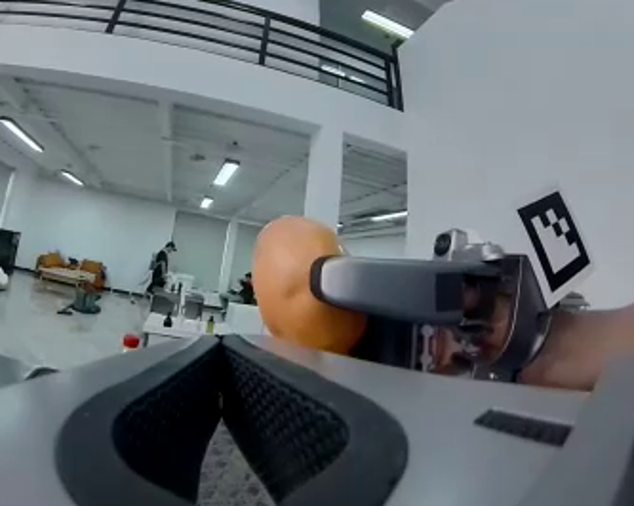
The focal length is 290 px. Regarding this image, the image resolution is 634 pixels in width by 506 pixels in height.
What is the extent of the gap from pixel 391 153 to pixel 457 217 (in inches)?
37.15

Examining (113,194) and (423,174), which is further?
(113,194)

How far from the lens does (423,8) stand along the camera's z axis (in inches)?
137.77

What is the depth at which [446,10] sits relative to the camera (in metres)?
2.27

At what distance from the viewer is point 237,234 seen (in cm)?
618.4

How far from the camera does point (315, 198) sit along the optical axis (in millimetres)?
2404

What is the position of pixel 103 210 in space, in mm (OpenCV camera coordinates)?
(-4558, -807, 5028)

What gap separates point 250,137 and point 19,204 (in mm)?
5716

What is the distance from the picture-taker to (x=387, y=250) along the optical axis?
6.08m

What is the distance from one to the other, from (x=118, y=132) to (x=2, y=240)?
166.85 inches

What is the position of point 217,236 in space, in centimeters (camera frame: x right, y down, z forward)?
(-215.8, -32.3, 613.4)

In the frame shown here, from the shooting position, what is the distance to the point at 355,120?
8.330 feet

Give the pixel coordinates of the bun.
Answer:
[284,284]

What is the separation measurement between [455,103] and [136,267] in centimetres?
626.4

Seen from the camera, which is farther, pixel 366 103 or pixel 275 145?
pixel 275 145

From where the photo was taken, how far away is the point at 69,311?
3.42 meters

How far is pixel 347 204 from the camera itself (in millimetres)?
5833

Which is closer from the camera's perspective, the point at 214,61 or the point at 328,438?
the point at 328,438
